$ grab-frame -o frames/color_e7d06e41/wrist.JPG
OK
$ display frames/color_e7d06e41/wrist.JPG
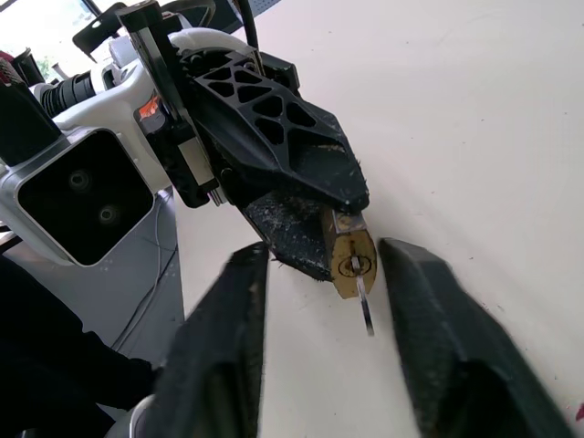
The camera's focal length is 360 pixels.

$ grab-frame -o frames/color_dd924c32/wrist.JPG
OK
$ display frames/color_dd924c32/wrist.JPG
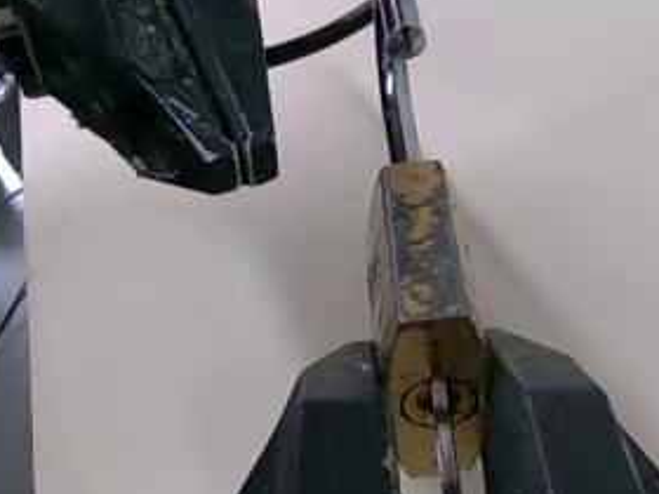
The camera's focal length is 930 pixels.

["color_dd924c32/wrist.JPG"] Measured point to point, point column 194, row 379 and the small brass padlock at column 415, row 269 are 173 mm apart.
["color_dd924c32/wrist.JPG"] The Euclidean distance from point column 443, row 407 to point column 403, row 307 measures 11 mm.
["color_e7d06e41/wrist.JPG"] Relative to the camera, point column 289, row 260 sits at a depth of 111 mm.
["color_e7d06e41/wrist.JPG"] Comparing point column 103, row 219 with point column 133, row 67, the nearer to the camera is point column 103, row 219.
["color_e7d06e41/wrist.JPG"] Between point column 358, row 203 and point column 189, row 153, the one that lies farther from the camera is point column 189, row 153.
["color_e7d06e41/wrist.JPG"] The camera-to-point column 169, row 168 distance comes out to 136 mm.
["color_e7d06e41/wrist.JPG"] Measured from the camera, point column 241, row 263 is 85 mm away.
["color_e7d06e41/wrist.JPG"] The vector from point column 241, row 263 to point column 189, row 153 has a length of 63 mm.
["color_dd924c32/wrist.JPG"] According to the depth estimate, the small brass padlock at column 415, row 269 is 95 mm from the camera.
